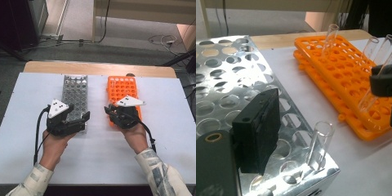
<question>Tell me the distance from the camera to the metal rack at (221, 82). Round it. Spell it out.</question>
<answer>twenty-one centimetres</answer>
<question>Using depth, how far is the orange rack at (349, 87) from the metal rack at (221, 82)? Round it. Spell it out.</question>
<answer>eighteen centimetres</answer>
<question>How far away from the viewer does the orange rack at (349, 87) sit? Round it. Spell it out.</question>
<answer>twenty-seven centimetres</answer>
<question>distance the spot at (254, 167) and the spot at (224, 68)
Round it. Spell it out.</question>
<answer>eighteen centimetres</answer>
